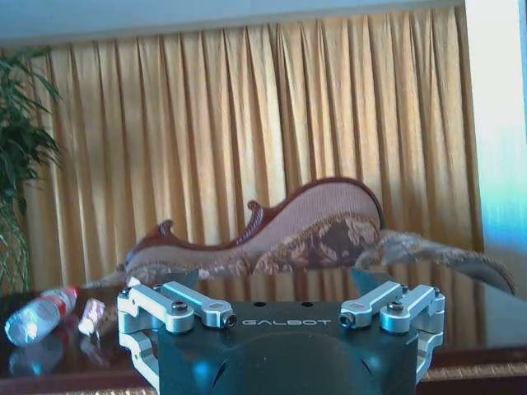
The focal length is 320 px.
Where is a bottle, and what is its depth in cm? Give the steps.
Pixel: (39, 317)
Endpoints: (33, 300), (53, 328)
Apparent size = √((53 − 33)² + (328 − 300)²) = 34 px
Real size ≈ 6.2 cm
Distance from the camera = focal length × real size ÷ apparent size = 320 × 6.2 ÷ 34 = 58.4 cm
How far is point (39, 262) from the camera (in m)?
2.602
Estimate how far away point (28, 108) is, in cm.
236.0
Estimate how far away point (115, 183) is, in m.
2.609
